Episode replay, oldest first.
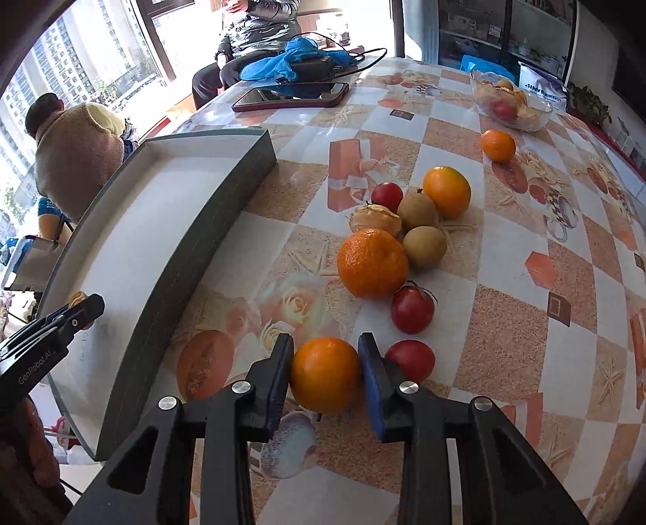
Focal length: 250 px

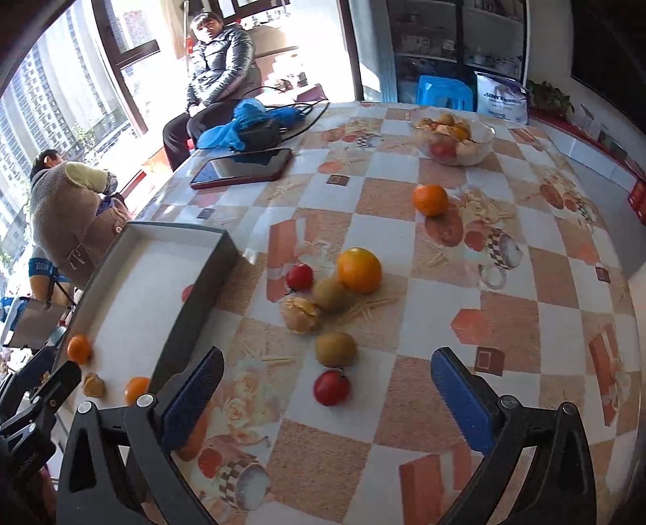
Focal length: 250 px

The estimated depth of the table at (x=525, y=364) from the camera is 0.138 metres.
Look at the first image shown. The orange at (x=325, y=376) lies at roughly 0.091 metres from the camera.
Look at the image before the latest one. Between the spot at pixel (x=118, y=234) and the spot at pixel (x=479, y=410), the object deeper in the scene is the spot at pixel (x=118, y=234).
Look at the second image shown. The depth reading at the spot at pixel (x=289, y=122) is 0.376 metres.
